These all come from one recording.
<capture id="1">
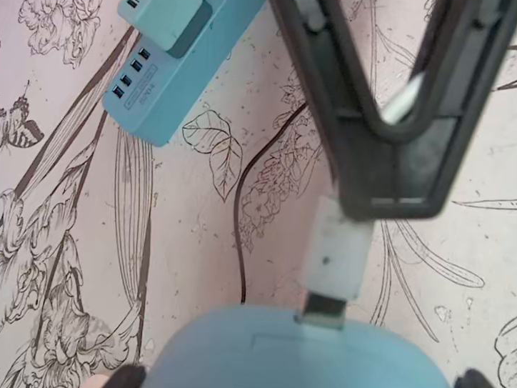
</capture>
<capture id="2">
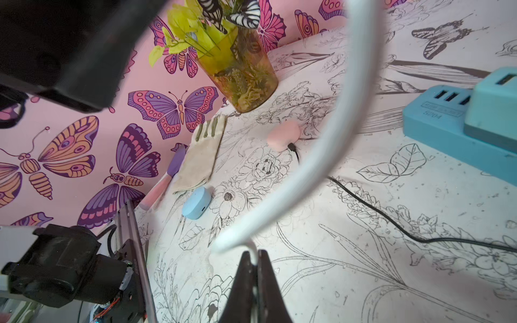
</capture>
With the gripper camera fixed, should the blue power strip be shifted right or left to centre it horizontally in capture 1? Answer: right
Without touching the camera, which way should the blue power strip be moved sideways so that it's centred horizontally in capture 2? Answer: left
